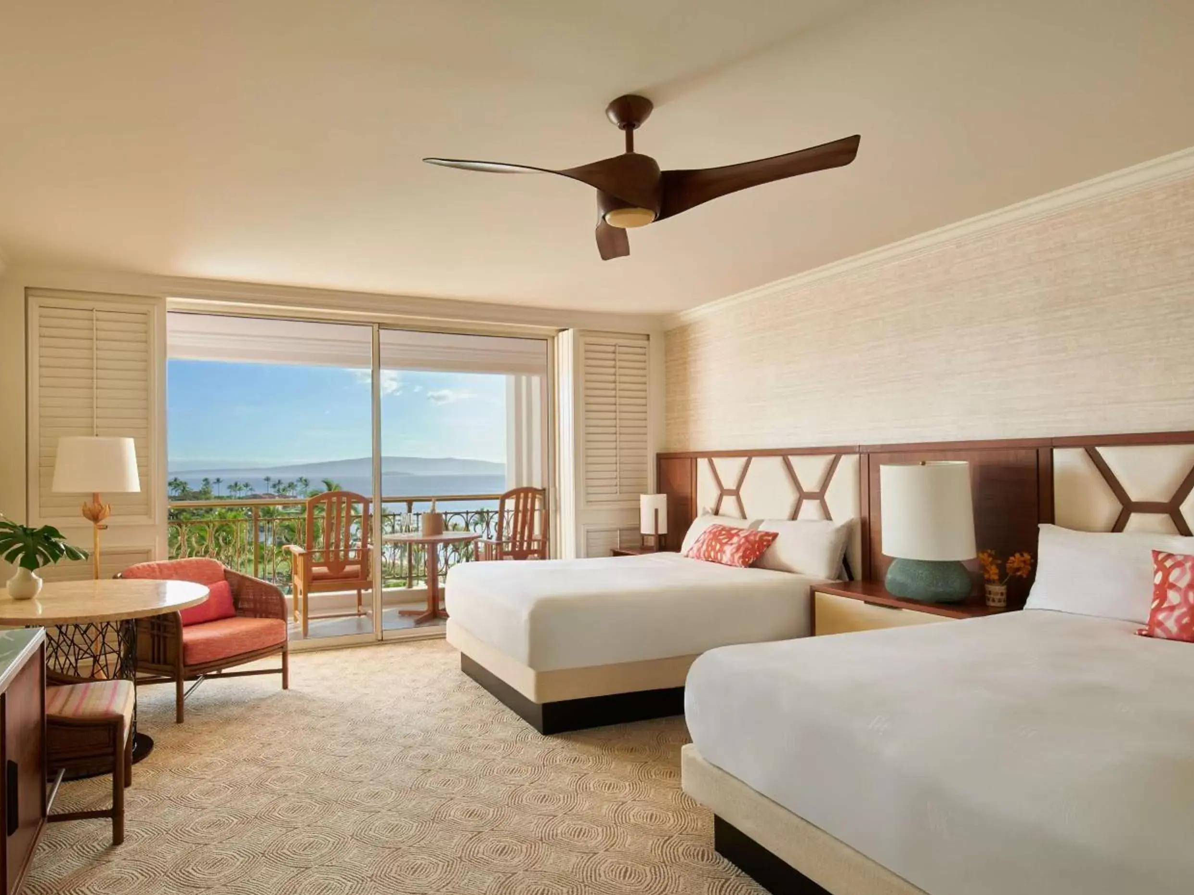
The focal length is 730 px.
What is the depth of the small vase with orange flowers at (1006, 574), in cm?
336.3
